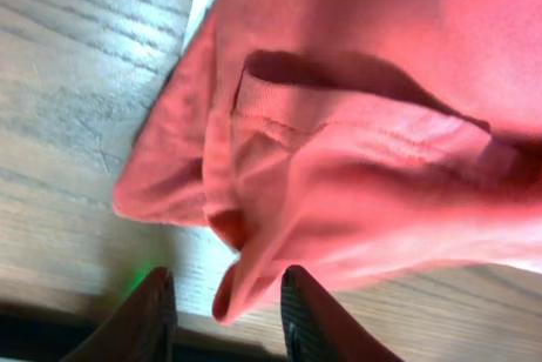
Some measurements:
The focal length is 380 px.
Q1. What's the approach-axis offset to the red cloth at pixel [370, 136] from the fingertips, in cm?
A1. approximately 6.4cm

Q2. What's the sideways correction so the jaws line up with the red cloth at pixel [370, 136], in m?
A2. 0.056m right

